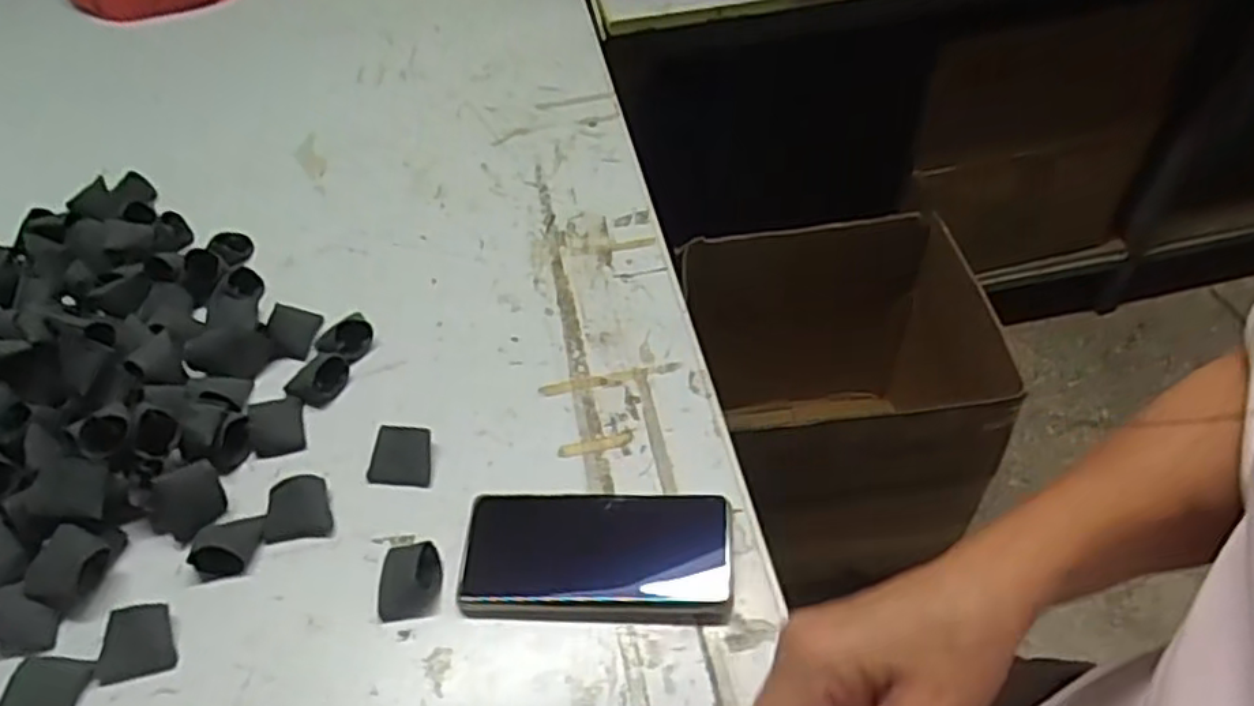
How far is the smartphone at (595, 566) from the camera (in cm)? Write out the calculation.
Edge pixels: (463, 558), (731, 558)
Real size across the view ≈ 16.2 cm
Size in the image = 731 - 463 = 268 px
Focal length ≈ 820 px
Distance = focal length × real size / size in the image = 820 × 16.2 / 268 = 49.6 cm
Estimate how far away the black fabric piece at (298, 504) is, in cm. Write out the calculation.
Edge pixels: (262, 524), (334, 524)
Real size across the view ≈ 4.5 cm
Size in the image = 334 - 262 = 72 px
Distance = focal length × real size / size in the image = 820 × 4.5 / 72 = 51.2 cm
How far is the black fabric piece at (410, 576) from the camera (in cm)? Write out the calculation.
Edge pixels: (411, 543), (411, 619)
Real size across the view ≈ 4.6 cm
Size in the image = 619 - 543 = 76 px
Distance = focal length × real size / size in the image = 820 × 4.6 / 76 = 49.6 cm
